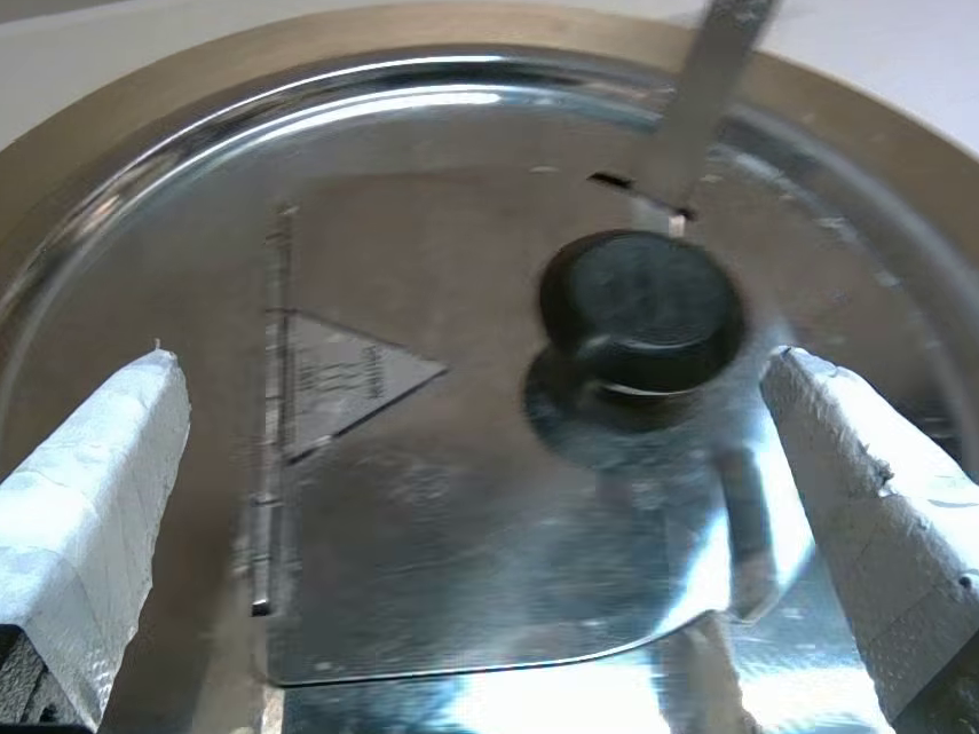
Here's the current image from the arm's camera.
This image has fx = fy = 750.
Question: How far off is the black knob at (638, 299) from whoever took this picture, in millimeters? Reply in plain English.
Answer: From the lens, the black knob at (638, 299) is about 149 mm away.

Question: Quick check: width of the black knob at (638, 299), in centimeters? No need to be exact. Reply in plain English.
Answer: The width of the black knob at (638, 299) is 4 cm.

